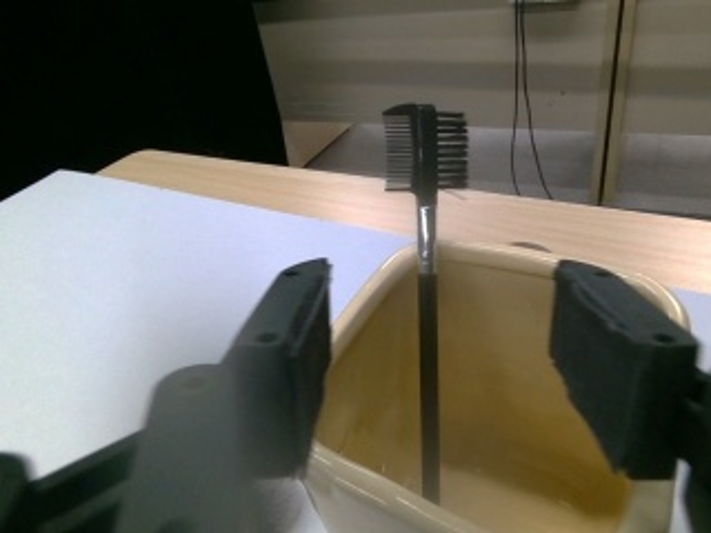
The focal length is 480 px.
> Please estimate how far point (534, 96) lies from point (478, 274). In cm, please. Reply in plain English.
A string stretched from point (534, 96) to point (478, 274) would measure 133.4 centimeters.
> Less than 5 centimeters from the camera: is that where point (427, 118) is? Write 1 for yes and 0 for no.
0
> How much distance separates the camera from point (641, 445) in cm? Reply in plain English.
The distance from the camera to point (641, 445) is 7.0 centimeters.
